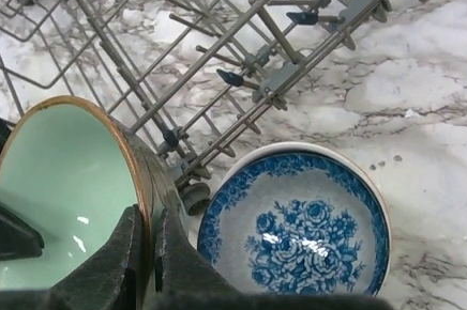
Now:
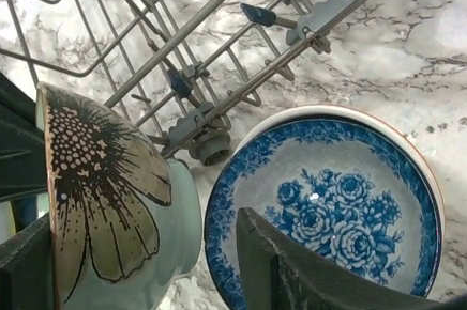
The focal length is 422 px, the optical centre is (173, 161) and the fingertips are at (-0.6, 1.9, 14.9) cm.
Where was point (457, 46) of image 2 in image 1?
[383, 102]
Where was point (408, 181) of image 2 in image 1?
[358, 193]
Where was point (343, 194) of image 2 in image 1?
[310, 219]
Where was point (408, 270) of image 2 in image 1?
[369, 271]
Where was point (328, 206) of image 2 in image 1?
[299, 231]
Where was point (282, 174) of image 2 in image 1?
[258, 207]
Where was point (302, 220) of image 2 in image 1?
[279, 246]
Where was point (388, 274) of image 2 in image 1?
[354, 277]
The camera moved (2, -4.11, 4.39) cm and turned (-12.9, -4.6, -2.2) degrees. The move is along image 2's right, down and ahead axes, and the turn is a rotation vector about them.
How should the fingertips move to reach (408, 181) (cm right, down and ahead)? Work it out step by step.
Match in image 1: (358, 193)
Lens distortion: small
Corrected for the turn = (358, 193) rotated by (12.9, 4.6, 2.2) degrees = (402, 105)
Shift in y = 105 - 181 = -76 px
Pixels from centre = 105 - 161 = -56 px
Depth = (focal length * move down - pixels from centre * move ahead) / shift = (422 * (-4.11) - (-56) * 4.39) / (-76) = (-1734.42 - (-245.84)) / (-76) = -1488.58 / (-76) = 19.6 cm
Right of the camera = (x - centre x) * depth / focal length = (408 - 173) * 19.6 / 422 = 10.9 cm
Down from the camera = (y - centre y) * depth / focal length = (181 - 161) * 19.6 / 422 = 0.9 cm
From the fingertips = (right, down, depth) - fingertips = (10.9, 0.9, 19.6) - (-0.6, 1.9, 14.9) = (11.5, -1.0, 4.7) cm
Would closing now pinch that exact spot? no
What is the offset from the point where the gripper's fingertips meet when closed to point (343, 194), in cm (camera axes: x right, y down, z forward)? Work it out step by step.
Match in image 1: (310, 219)
Lens distortion: small
Corrected for the turn = (310, 219) rotated by (12.9, 4.6, 2.2) degrees = (347, 130)
Shift in y = 130 - 194 = -64 px
Pixels from centre = 130 - 161 = -31 px
Depth = (focal length * move down - pixels from centre * move ahead) / shift = (422 * (-4.11) - (-31) * 4.39) / (-64) = (-1734.42 - (-136.09)) / (-64) = -1598.33 / (-64) = 25.0 cm
Right of the camera = (x - centre x) * depth / focal length = (343 - 173) * 25.0 / 422 = 10.1 cm
Down from the camera = (y - centre y) * depth / focal length = (194 - 161) * 25.0 / 422 = 2.0 cm
From the fingertips = (right, down, depth) - fingertips = (10.1, 2.0, 25.0) - (-0.6, 1.9, 14.9) = (10.7, 0.1, 10.1) cm
Would closing now pinch that exact spot? no
